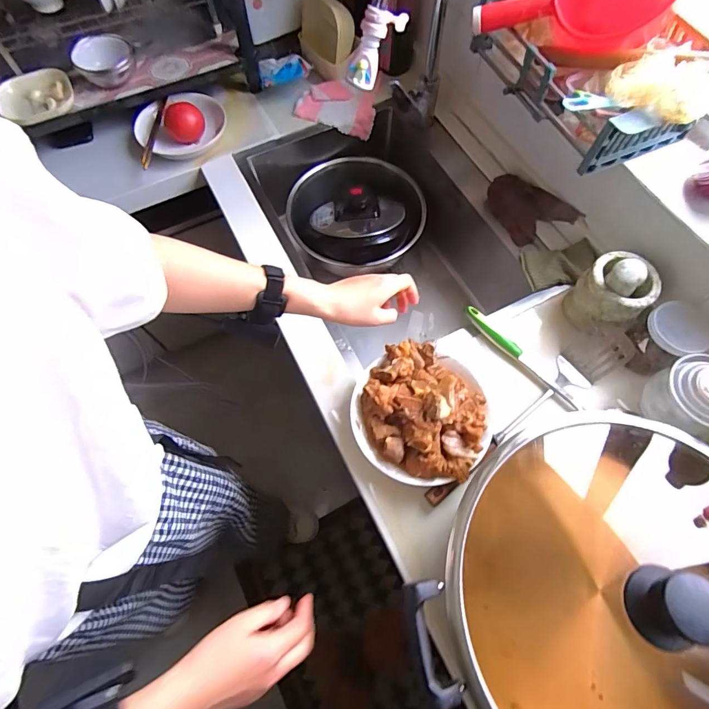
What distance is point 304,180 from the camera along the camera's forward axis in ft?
3.131

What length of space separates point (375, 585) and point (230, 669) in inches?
39.29

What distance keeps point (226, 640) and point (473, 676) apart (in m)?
0.240

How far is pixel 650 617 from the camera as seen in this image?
377mm

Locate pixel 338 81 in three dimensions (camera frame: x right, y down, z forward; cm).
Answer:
(-3.4, -60.7, 89.6)

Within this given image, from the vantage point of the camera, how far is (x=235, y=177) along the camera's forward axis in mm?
845

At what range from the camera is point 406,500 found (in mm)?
592

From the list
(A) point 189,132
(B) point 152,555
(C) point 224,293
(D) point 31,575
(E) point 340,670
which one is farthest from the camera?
(E) point 340,670

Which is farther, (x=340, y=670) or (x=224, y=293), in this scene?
(x=340, y=670)

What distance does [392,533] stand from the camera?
0.578 meters

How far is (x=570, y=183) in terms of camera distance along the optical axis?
2.457 ft

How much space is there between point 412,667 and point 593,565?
91.0 cm

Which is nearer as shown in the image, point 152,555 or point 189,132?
point 152,555

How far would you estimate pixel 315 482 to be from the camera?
1.394 m

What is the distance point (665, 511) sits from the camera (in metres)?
0.612

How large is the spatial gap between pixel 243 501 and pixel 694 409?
28.95 inches

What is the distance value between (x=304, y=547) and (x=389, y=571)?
0.931 feet

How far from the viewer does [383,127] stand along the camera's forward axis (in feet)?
3.059

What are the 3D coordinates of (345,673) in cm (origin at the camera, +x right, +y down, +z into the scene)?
(-2.5, 92.0, 117.0)

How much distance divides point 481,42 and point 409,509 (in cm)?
78.7

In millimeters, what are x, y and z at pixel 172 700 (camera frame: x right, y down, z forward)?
(-153, 291, 342)

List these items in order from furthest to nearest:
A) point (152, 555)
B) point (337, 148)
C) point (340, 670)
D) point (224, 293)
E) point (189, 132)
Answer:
point (340, 670), point (337, 148), point (189, 132), point (152, 555), point (224, 293)

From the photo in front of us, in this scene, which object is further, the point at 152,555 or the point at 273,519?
the point at 273,519
